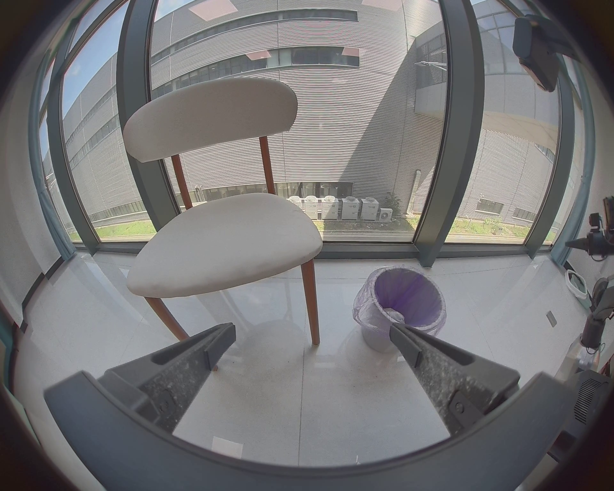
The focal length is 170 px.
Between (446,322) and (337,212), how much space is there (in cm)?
73.6

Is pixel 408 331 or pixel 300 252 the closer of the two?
pixel 408 331

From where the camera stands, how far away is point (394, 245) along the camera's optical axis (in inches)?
35.62

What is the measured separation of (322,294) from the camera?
71.6 cm

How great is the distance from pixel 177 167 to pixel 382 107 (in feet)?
2.630

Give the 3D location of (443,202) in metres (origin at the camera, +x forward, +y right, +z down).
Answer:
(0.633, 0.635, -0.202)

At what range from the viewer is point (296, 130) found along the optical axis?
2.034ft

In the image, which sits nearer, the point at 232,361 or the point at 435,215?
the point at 232,361

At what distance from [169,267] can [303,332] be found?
499mm

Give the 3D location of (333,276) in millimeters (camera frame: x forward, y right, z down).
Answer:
(804, 127, 146)

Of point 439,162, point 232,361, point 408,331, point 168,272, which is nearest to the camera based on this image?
point 408,331

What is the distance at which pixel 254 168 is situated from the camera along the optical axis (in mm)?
725

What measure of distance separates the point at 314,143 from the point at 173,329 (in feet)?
2.632

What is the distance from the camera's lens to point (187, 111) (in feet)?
0.922

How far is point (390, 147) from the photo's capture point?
2.056 ft

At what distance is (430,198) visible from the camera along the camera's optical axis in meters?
0.719

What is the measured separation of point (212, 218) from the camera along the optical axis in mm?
370

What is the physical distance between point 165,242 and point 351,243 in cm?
84.1

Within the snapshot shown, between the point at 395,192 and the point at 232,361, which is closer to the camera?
the point at 232,361

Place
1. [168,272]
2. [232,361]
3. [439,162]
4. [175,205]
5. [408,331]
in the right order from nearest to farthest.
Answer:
1. [408,331]
2. [168,272]
3. [232,361]
4. [439,162]
5. [175,205]

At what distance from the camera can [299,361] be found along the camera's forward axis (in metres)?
0.492

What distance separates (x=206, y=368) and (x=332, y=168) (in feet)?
2.595

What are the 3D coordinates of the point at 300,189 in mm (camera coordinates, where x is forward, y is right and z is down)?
(787, -34, -277)
